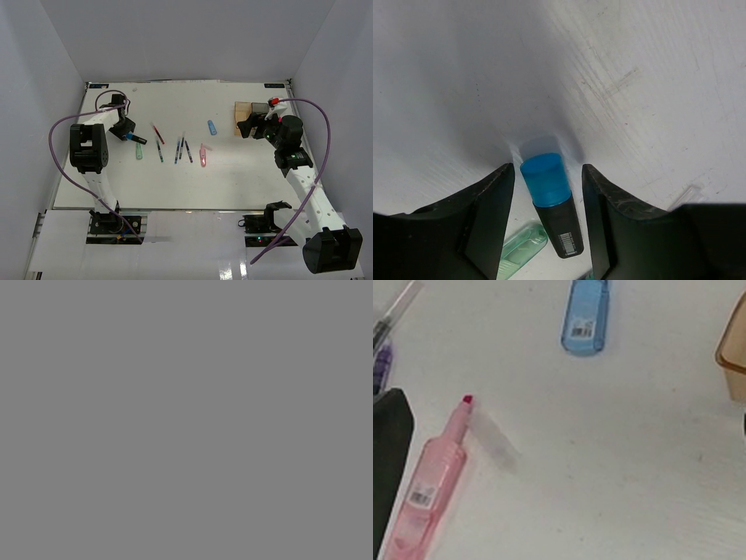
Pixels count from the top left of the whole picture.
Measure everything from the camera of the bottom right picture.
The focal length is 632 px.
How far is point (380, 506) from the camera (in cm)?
13.3
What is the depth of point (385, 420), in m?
0.14
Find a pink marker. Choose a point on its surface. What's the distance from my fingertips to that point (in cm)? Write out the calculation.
Where the fingertips would meet: pixel (576, 409), depth ≈ 14.9 cm
Pink marker: pixel (426, 491), depth ≈ 38.1 cm
Ahead = object depth − fingertip depth = 38.1 − 14.9 = 23.2 cm
Right of the fingertips ≈ -10.1 cm
Down from the fingertips ≈ 7.6 cm
Total distance = √(ahead² + right² + down²) = √(23.2² + (-10.1)² + 7.6²) = 26.4 cm
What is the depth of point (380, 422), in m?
0.13
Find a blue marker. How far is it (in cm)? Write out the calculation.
Pixel: (589, 295)
Edges: (569, 292), (608, 298)
Span in pixels = √((608 − 569)² + (298 − 292)²) = 39 px
Real span ≈ 2.6 cm
Distance from the camera = focal length × real span / span in pixels = 632 × 2.6 / 39 = 42.1 cm
